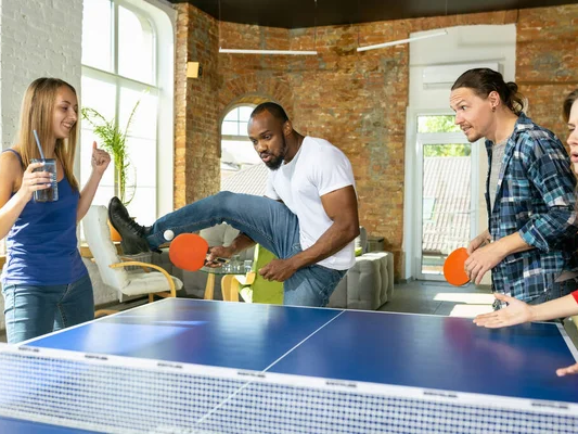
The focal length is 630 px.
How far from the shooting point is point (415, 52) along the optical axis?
977 centimetres

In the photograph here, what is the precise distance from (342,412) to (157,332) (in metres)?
0.94

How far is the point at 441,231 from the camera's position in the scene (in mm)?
9957

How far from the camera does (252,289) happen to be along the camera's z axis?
15.7 feet

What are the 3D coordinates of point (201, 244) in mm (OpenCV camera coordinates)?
(-416, 131, 2958)

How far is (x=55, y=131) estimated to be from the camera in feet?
8.04

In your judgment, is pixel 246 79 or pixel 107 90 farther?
pixel 246 79

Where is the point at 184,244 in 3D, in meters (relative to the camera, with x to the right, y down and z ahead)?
(-0.49, 0.13, 2.94)

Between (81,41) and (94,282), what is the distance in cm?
274

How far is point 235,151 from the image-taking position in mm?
11344

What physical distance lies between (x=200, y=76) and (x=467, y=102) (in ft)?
24.1

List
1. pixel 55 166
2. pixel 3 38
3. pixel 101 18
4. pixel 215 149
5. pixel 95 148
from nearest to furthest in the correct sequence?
pixel 55 166, pixel 95 148, pixel 3 38, pixel 101 18, pixel 215 149

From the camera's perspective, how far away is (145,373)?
1716mm

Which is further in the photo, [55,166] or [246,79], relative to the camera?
[246,79]

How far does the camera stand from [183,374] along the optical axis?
1.64 meters

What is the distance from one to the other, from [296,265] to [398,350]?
2.62 ft

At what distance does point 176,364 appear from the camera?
1593 millimetres

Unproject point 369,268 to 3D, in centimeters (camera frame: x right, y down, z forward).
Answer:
(86, 55, 675)

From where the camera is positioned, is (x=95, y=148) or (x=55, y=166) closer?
(x=55, y=166)

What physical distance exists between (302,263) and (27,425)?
139 centimetres

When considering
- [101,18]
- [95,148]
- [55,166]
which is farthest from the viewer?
[101,18]

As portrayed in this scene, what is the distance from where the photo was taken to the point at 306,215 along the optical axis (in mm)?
2782

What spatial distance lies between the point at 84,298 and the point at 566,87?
8.38 meters
